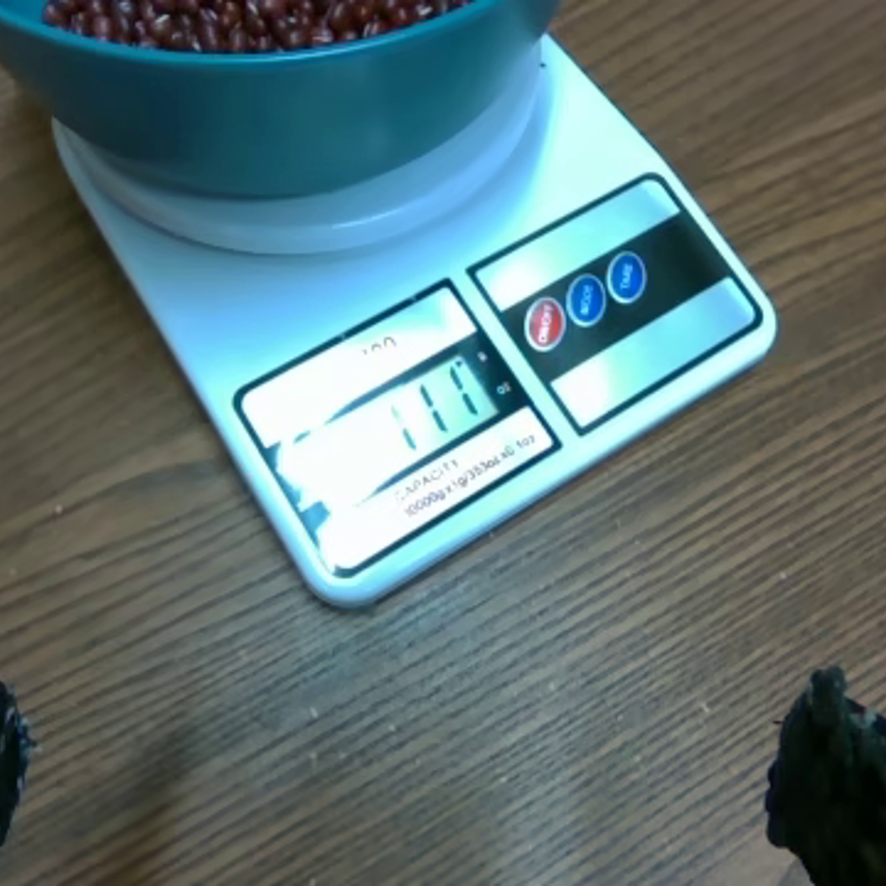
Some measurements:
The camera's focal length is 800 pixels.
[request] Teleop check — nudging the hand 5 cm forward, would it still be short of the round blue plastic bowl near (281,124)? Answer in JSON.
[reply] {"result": true}
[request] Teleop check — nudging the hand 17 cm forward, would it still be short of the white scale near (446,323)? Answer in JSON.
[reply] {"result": false}
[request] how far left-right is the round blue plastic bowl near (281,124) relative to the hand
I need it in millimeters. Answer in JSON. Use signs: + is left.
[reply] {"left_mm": 26}
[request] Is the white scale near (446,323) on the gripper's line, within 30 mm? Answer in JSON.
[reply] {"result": true}
